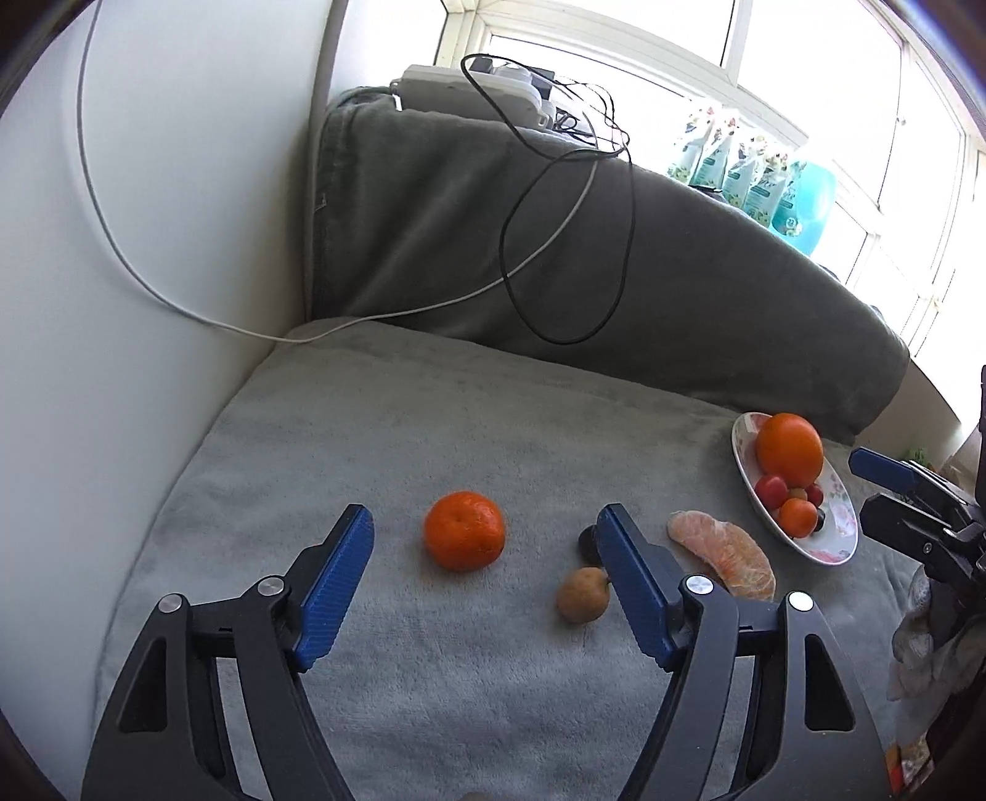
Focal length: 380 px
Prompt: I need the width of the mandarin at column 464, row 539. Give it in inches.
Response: I'd put it at 1.6 in.

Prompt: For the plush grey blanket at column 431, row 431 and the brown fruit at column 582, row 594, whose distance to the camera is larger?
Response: That would be the plush grey blanket.

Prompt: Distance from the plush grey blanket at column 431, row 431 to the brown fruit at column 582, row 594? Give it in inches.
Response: That's roughly 5.5 in.

